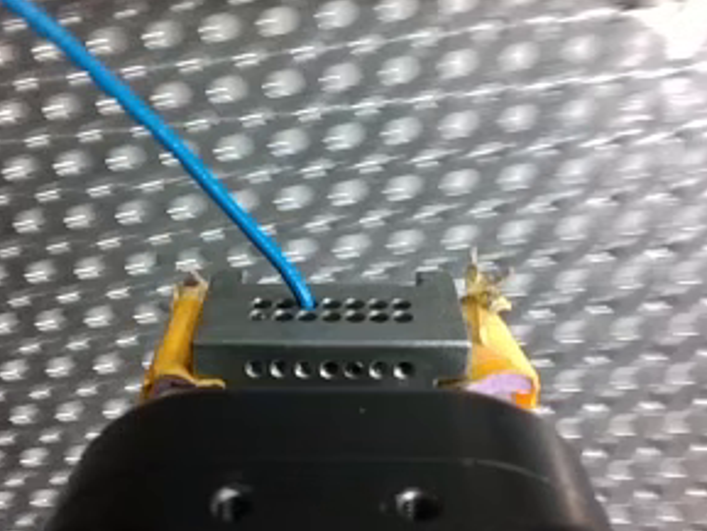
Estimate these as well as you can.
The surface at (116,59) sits 25.6 centimetres from the camera.
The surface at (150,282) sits 28.0 centimetres from the camera.
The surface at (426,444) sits 8.2 centimetres from the camera.
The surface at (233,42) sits 25.1 centimetres from the camera.
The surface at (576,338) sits 27.7 centimetres from the camera.
